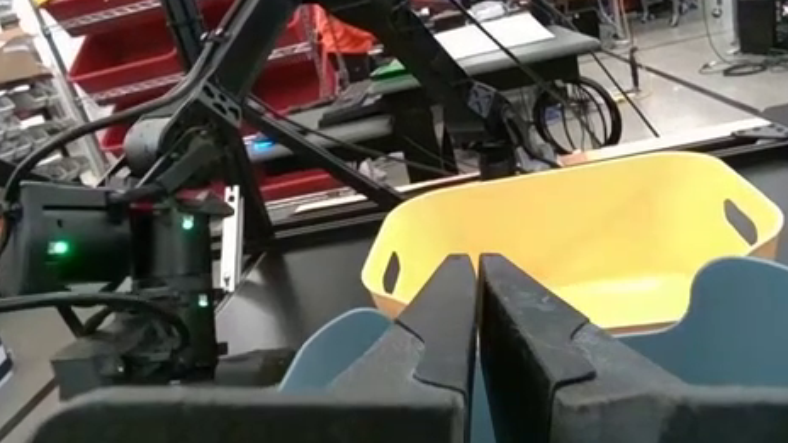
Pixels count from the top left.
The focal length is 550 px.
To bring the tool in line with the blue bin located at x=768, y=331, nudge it right.
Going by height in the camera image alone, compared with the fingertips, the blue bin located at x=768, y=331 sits lower.
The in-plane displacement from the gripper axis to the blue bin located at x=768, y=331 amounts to 19.1 centimetres to the right and 13.2 centimetres down.
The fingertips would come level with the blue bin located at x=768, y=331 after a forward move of 16.5 centimetres.
